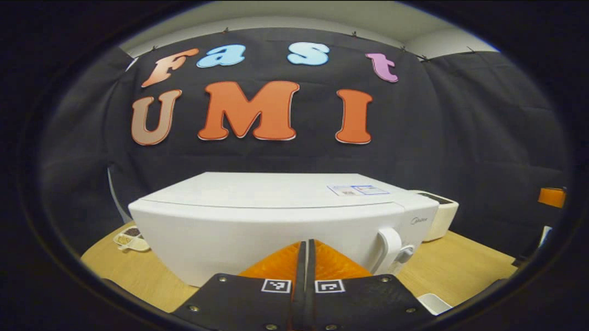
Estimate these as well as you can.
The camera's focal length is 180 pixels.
[request] In this picture, how far from the camera is the spot at [240, 157], in m? Number only.
[reply] 0.679
[request] The spot at [312, 110] — depth, in m? Number only.
[reply] 0.700
[request] I'd like to know how much farther the spot at [365, 107] is than the spot at [255, 278] from where the camera is. Measure in m. Number only.
[reply] 0.661
